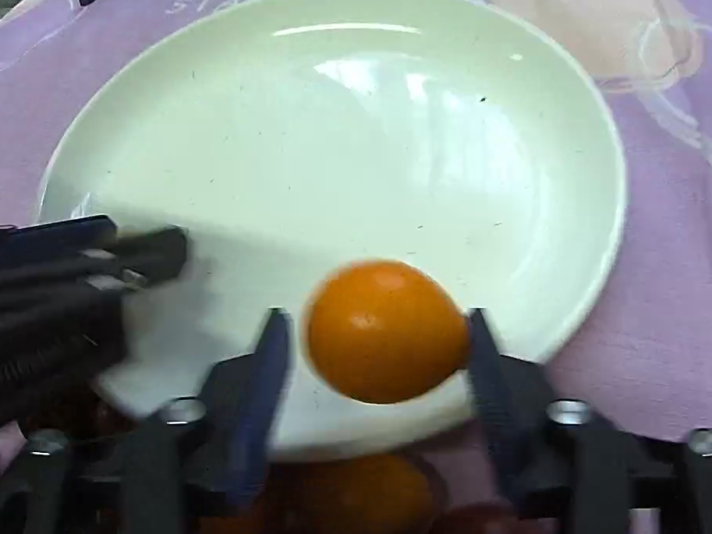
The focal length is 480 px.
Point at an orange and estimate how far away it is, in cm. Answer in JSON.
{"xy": [386, 335], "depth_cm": 9.8}
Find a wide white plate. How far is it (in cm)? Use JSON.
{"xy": [313, 131], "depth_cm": 23.2}
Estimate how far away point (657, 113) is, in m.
0.22
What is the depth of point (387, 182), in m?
0.21
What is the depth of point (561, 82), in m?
0.21
